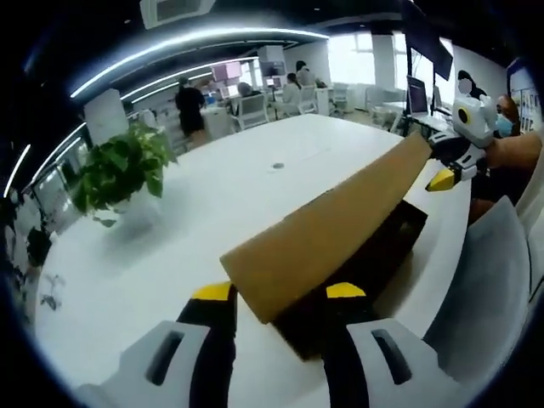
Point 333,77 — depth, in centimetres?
442.2 centimetres
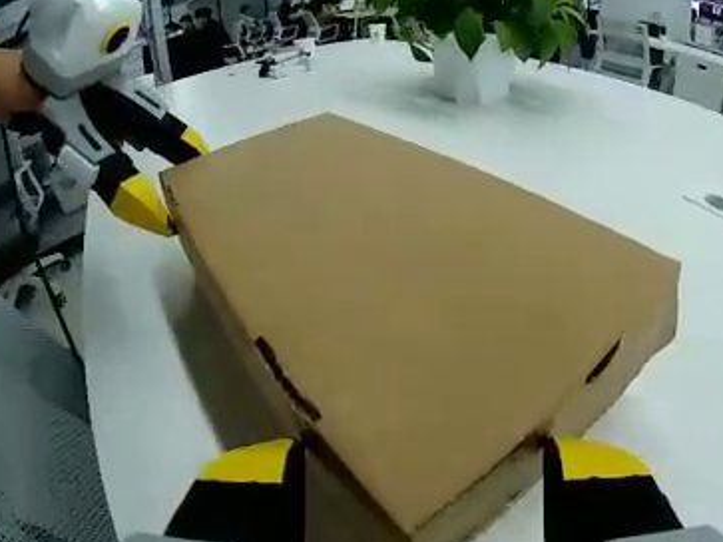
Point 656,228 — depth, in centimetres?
32.1 centimetres
